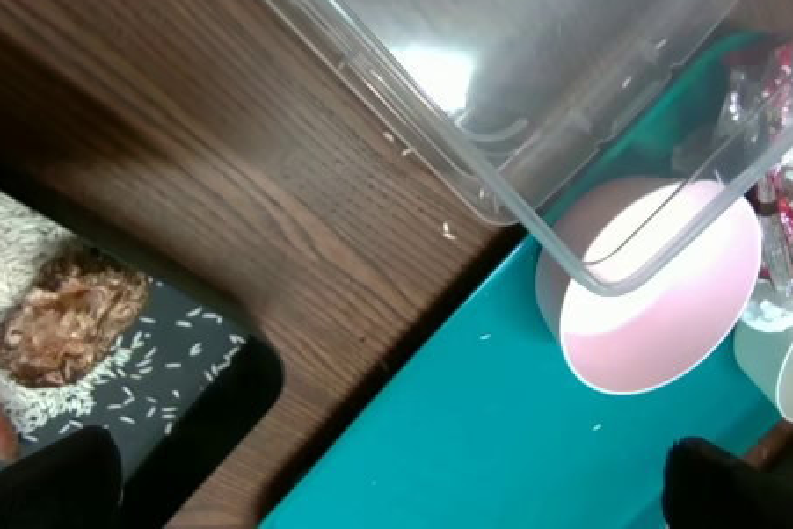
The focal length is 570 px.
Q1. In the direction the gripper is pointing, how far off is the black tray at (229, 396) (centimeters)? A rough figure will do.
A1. 14 cm

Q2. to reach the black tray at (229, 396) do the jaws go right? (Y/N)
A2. N

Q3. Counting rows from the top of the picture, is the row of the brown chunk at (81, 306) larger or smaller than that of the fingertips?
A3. smaller

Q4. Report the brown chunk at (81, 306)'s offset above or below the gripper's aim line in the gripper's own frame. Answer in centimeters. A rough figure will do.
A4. 4 cm down

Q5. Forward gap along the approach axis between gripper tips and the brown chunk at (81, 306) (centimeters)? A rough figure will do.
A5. 12 cm

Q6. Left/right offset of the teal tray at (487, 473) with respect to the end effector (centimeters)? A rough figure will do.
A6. 6 cm right

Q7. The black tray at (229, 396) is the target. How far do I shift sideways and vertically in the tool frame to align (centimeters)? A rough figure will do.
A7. 8 cm left, 11 cm down

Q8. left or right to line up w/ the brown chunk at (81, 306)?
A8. left

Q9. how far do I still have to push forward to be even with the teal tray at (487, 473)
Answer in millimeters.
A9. 201 mm

